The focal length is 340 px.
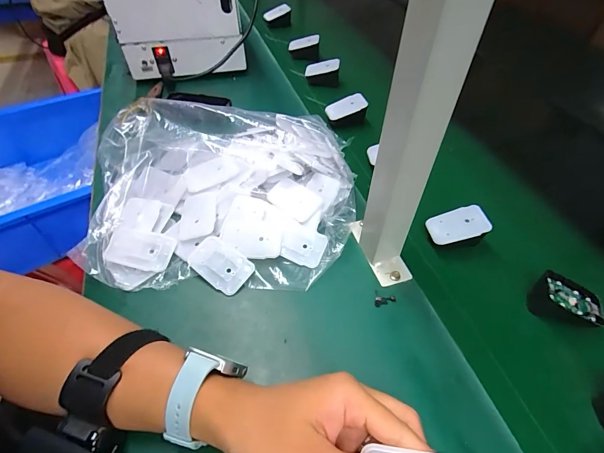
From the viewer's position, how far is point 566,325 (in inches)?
13.94

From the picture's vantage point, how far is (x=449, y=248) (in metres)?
0.427

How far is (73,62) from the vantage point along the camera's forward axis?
4.409ft

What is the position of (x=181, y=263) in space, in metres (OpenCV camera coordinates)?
(-0.135, 0.042, 0.397)

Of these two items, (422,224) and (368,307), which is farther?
(422,224)

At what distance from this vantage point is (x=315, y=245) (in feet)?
1.329

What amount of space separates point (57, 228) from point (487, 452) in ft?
2.386

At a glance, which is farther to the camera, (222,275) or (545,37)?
(545,37)

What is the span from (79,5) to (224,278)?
1338 mm

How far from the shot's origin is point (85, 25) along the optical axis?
1.248 meters

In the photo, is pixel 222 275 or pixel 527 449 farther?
pixel 222 275

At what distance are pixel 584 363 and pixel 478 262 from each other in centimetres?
14.2

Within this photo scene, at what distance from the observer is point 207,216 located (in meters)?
0.432

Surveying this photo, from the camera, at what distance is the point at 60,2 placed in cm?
123.0

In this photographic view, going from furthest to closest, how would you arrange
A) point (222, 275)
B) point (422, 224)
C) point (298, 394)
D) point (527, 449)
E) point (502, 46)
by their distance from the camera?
point (502, 46), point (422, 224), point (222, 275), point (527, 449), point (298, 394)

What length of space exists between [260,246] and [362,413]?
0.224 m

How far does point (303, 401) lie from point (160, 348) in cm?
13.0

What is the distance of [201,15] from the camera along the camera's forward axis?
62.5 centimetres

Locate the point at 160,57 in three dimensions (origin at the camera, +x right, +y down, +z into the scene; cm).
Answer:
(-26.0, -31.5, 65.6)

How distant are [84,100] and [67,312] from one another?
2.601 feet

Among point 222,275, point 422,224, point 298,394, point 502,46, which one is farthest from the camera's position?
point 502,46

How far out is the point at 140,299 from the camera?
374 millimetres

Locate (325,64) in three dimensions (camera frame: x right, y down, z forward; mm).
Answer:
(49, -323, 686)
